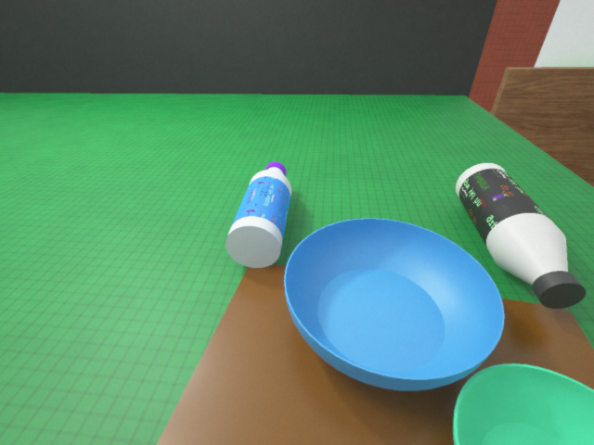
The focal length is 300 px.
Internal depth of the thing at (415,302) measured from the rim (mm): 42 millimetres
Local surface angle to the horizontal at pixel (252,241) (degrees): 90 deg
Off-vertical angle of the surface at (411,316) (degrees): 90 deg
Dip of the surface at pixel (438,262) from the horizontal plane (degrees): 58 deg
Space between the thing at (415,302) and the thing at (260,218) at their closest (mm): 26 millimetres
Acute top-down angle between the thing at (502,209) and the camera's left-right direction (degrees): 82 deg
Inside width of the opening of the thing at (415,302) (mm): 154 millimetres
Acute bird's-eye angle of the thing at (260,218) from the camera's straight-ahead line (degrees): 5 deg
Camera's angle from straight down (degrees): 54 deg
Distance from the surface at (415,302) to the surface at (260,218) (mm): 158 millimetres
